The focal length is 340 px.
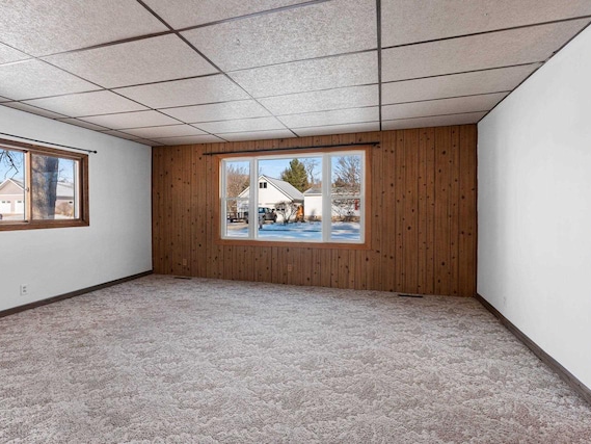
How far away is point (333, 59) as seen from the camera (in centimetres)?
255

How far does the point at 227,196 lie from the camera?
227 inches

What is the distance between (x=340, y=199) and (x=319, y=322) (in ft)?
7.21

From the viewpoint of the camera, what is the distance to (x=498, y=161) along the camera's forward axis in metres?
3.76

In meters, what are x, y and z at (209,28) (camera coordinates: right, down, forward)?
(-0.54, -1.20, 2.08)

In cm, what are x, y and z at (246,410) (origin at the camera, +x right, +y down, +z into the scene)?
(-30, 113, 201)

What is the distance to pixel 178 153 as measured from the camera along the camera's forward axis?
5903 millimetres

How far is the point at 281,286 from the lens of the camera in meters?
5.20

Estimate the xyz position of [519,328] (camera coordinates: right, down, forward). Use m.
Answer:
(2.06, 0.97, 3.13)

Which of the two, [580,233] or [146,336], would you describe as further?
[146,336]

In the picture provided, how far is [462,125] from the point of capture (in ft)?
15.0

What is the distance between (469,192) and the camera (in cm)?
457

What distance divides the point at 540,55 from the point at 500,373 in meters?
2.37

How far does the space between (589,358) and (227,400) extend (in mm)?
2265

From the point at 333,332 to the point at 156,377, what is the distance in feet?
5.42

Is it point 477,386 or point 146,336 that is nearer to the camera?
point 477,386

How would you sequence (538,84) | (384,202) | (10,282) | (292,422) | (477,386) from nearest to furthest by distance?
(292,422), (477,386), (538,84), (10,282), (384,202)

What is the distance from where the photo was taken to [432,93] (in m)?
3.30

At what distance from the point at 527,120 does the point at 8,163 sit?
5439mm

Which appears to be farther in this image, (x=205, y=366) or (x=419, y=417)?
(x=205, y=366)

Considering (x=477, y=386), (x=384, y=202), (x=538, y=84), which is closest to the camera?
(x=477, y=386)

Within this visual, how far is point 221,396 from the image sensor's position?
84.7 inches

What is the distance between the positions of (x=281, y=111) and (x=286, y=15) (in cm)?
194
